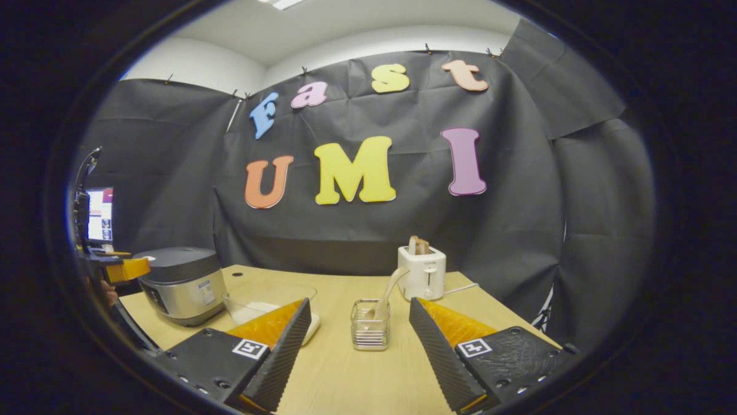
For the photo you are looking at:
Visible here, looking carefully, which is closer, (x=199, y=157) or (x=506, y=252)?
(x=506, y=252)

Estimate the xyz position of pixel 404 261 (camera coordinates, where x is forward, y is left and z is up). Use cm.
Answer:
(59.7, -11.2, -18.4)

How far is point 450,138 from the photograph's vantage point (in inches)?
29.02

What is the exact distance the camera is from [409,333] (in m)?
0.34

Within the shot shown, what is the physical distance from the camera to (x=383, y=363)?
0.790ft

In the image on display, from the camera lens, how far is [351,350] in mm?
284

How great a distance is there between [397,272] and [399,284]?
0.969 feet

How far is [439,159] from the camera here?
2.450 ft

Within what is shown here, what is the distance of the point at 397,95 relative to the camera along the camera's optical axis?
0.86 meters

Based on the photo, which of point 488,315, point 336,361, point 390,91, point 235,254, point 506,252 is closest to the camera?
point 336,361

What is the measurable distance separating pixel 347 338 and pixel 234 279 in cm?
66.7

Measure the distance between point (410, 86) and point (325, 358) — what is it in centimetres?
120.2

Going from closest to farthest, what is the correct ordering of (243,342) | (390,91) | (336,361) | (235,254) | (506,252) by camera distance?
(243,342) → (336,361) → (506,252) → (390,91) → (235,254)

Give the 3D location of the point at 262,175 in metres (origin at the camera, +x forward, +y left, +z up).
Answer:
(0.988, 0.572, 0.215)

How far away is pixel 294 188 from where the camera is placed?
0.93 meters

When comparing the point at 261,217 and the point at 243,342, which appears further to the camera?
the point at 261,217

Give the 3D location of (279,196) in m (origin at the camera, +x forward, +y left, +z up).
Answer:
(0.934, 0.436, 0.070)

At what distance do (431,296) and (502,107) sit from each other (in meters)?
0.94

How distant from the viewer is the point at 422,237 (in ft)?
2.52

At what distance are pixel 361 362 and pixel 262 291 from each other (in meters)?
0.33

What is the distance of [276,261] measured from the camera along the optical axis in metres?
0.92

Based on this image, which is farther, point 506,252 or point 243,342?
point 506,252

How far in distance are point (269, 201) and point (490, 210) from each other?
101.0 cm
